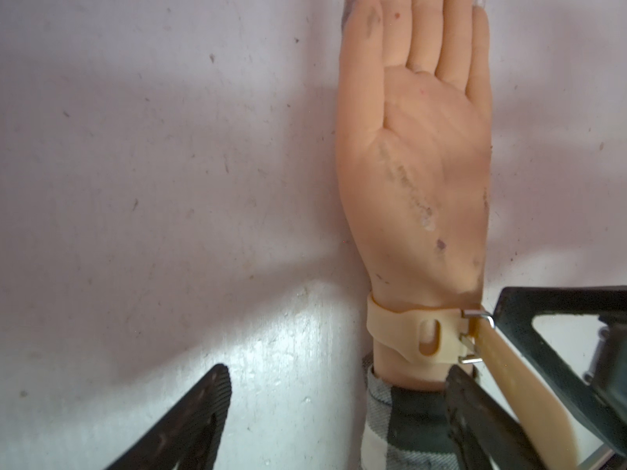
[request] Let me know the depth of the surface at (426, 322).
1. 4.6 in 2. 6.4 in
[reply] 1
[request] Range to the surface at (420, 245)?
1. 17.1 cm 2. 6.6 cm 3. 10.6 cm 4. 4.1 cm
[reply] 3
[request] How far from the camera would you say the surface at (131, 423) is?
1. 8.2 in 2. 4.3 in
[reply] 2
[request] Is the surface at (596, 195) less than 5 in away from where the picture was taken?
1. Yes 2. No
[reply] 2
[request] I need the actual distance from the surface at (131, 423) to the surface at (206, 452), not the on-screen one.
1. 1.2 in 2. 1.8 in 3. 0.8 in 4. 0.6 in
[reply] 2
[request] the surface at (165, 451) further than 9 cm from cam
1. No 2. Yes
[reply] 1
